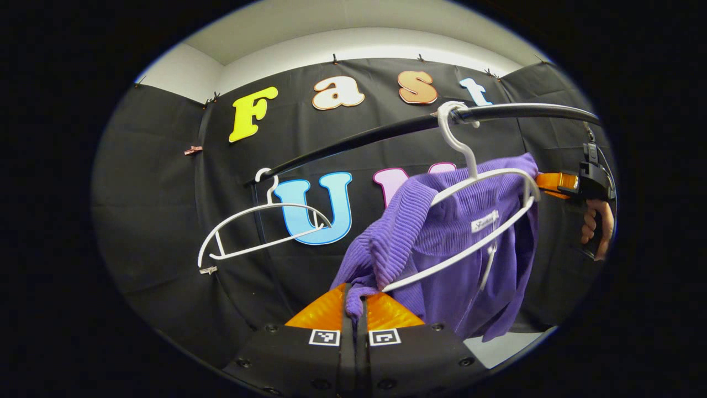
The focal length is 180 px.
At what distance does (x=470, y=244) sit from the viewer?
5.99 inches

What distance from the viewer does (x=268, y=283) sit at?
0.744 meters

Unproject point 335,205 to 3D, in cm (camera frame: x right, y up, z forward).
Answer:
(-7.1, -1.3, 70.8)

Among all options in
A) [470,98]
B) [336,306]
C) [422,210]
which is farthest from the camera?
[470,98]

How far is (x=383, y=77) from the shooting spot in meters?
0.730

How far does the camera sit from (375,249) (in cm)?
10.9

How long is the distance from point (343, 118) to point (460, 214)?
760 millimetres

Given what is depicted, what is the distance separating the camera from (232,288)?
27.95 inches

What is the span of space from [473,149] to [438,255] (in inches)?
32.07

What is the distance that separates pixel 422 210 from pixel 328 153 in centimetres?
16.9

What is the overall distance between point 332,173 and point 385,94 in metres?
0.549

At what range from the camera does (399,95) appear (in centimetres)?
72.7

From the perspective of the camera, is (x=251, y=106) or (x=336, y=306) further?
(x=251, y=106)

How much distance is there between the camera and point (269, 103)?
2.390 feet

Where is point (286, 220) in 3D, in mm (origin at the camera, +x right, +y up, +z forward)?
(-283, -84, 714)

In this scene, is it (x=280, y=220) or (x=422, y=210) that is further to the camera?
(x=280, y=220)

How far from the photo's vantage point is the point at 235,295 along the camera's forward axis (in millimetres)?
709

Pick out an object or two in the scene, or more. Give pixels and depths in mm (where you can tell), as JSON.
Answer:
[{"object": "black rail", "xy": [386, 129], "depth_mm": 188}, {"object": "empty white hanger", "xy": [259, 229]}, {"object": "purple sweater", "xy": [442, 249], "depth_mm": 153}]
